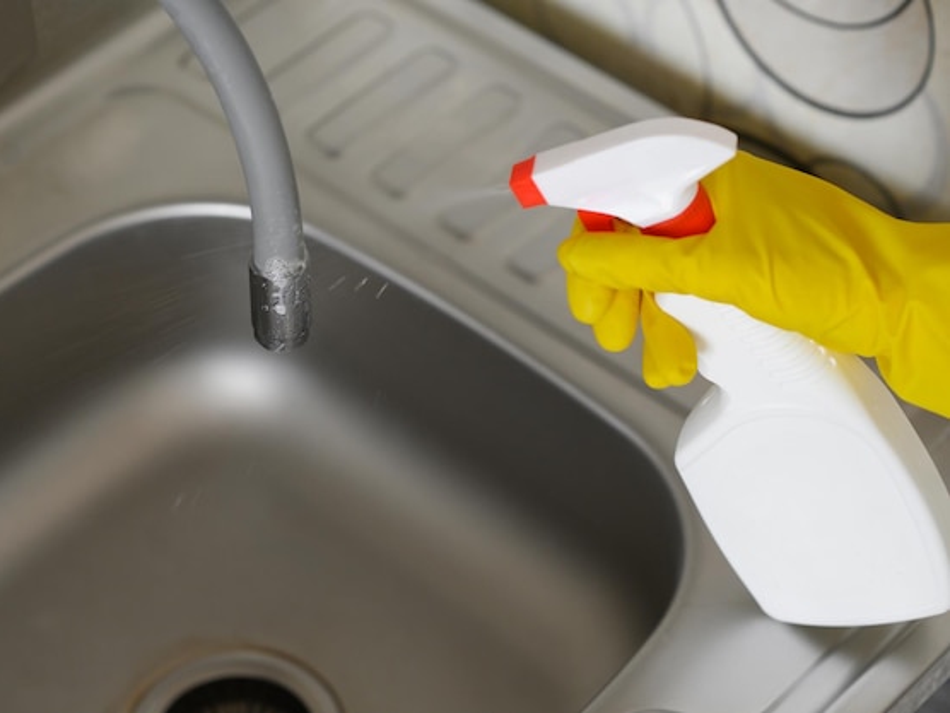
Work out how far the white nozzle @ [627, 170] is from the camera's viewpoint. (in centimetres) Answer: The depth of the white nozzle @ [627, 170] is 114 cm.
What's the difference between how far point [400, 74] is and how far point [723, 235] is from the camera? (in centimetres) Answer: The difference in camera distance, point [400, 74] minus point [723, 235], is 37 cm.
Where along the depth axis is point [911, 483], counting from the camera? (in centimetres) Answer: Seen from the camera, point [911, 483] lies at a depth of 123 cm.
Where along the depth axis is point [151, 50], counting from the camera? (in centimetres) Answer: From where the picture was taken, point [151, 50] is about 158 cm away.
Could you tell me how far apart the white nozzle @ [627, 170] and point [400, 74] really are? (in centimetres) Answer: Taking depth into account, the white nozzle @ [627, 170] and point [400, 74] are 46 cm apart.
